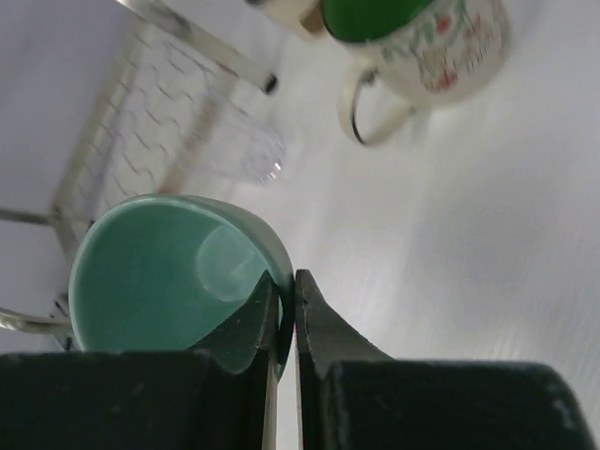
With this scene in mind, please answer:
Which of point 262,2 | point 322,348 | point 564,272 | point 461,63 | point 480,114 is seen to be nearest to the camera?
point 322,348

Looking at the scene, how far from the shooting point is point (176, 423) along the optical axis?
3.1 cm

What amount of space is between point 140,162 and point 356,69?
37.7cm

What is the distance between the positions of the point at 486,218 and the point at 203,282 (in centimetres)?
21.0

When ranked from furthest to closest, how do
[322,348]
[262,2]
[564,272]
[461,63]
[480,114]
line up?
[262,2], [480,114], [461,63], [564,272], [322,348]

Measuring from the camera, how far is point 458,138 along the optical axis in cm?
30.7

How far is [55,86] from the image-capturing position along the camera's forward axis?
0.675 metres

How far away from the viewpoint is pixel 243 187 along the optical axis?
463mm

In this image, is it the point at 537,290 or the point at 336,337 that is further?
the point at 537,290

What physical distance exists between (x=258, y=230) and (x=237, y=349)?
0.068 m

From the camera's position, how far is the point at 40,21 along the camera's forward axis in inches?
24.97

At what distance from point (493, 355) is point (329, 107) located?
0.269 meters

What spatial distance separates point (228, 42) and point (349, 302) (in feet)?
1.319

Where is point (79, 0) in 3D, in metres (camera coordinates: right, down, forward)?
(-0.382, -0.389, 0.664)

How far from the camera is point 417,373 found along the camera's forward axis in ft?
0.110

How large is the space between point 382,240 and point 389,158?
0.241 ft

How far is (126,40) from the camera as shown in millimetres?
590

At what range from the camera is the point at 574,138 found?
0.256m

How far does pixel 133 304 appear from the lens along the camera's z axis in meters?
0.167

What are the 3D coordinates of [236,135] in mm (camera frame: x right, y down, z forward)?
(-65, -92, 397)

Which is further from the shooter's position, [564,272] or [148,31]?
[148,31]

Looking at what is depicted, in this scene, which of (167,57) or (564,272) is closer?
(564,272)

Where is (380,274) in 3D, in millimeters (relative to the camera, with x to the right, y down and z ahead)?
(68, 42, 330)
